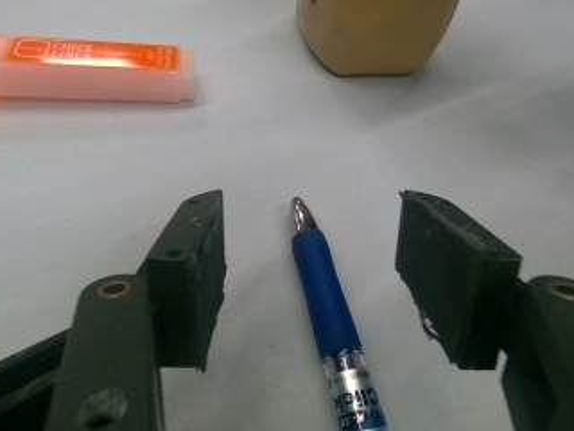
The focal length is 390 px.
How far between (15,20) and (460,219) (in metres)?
0.23

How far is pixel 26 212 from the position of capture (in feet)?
0.41

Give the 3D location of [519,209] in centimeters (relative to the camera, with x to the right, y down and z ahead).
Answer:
(9.1, -0.2, 15.6)

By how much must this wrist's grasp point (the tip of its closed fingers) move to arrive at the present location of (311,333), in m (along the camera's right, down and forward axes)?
(0.001, 0.032, 0.002)

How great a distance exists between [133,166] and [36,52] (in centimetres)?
6.1

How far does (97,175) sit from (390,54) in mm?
137

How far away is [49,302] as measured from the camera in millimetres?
108

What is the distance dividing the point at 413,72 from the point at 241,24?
0.316 feet

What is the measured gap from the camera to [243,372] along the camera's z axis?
104mm

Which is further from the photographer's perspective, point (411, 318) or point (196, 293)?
point (411, 318)

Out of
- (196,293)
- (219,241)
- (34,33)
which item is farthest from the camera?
(34,33)

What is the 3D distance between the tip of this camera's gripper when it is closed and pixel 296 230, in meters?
0.02

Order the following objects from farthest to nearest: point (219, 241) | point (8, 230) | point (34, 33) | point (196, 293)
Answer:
point (34, 33), point (8, 230), point (219, 241), point (196, 293)

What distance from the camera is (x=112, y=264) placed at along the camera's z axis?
0.387 feet

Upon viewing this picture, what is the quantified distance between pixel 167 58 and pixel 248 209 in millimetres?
76

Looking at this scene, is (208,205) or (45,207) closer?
(208,205)

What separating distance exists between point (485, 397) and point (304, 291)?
0.06 m

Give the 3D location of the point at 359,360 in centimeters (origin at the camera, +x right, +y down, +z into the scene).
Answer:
(1.9, 3.8, 10.3)

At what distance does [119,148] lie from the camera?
0.483ft

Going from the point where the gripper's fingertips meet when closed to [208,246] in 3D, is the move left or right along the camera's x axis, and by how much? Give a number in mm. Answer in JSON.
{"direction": "left", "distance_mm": 21}

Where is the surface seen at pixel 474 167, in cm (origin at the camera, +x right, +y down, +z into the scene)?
(7.9, -2.0, 16.8)

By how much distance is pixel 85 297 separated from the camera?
6.1 cm

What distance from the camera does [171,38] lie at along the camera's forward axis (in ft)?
0.65

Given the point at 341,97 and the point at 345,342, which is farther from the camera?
the point at 341,97

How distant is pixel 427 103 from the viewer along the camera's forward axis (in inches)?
7.54

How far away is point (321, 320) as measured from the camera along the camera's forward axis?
108mm

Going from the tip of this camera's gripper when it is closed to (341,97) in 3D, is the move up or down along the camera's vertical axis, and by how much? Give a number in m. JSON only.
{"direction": "up", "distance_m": 0.058}
